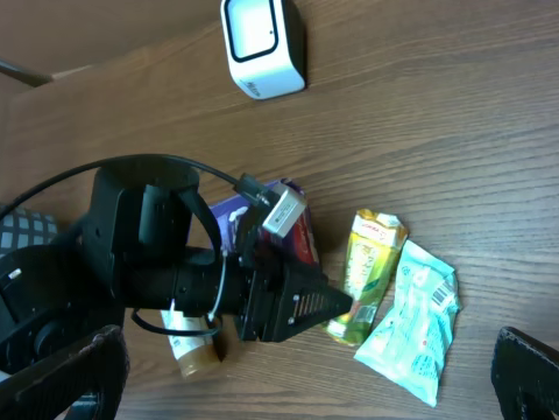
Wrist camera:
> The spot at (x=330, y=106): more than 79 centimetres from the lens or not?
No.
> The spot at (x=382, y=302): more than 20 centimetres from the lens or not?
Yes.
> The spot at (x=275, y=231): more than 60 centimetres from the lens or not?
No.
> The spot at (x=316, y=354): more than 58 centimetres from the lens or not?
No.
